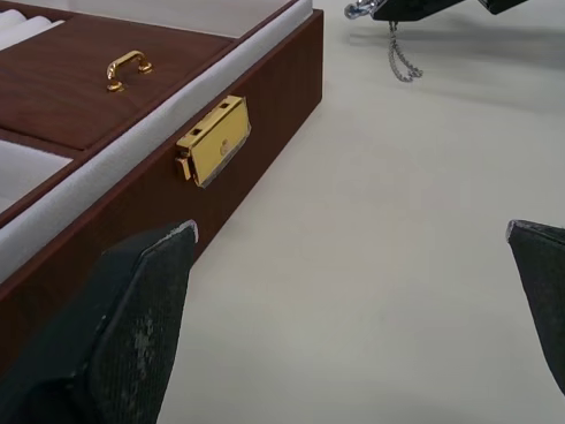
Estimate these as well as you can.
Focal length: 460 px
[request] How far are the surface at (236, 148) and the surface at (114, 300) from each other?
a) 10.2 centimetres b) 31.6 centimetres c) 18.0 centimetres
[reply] a)
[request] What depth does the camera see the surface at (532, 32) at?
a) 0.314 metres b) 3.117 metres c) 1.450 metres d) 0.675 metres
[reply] a)
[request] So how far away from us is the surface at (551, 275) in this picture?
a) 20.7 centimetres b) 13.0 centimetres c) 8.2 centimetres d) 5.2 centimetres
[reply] c)
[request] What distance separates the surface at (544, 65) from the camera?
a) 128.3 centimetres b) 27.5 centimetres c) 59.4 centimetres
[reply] b)
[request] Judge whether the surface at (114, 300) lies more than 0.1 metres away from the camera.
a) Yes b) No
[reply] b)
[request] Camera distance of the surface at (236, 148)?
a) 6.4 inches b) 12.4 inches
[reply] a)
